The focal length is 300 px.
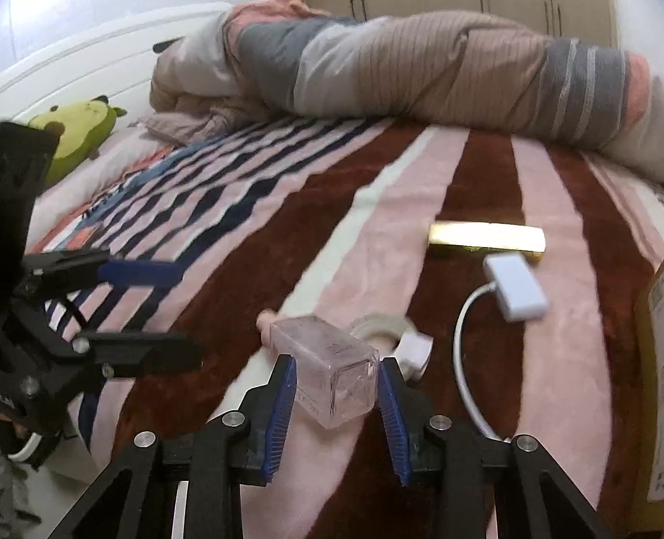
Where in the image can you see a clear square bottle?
[328, 371]

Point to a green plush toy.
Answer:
(77, 129)

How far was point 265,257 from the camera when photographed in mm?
233

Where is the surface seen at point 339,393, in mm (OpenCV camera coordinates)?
(3, 48, 108)

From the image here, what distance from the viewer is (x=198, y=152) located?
1.866 feet

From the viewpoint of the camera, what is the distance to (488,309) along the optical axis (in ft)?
0.524

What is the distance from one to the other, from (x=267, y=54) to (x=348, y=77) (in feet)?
0.623

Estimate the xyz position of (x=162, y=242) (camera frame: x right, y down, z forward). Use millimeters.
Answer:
(-189, -32, 295)

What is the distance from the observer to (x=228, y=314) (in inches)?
7.56

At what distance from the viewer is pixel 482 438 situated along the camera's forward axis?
0.226ft

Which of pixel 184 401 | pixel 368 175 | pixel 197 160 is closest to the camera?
pixel 184 401

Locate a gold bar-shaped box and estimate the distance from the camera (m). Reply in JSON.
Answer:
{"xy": [488, 240], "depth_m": 0.185}

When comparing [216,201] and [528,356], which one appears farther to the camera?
[216,201]

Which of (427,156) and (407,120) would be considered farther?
(407,120)

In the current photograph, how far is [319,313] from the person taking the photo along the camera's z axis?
0.593 ft

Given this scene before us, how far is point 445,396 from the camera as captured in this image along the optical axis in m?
0.128

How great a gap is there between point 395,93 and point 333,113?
15.0 centimetres

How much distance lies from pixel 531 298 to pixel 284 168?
340mm

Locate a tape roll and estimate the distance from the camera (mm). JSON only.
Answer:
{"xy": [382, 327], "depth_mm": 160}

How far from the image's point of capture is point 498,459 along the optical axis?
0.200ft

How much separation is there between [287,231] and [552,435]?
0.242 metres
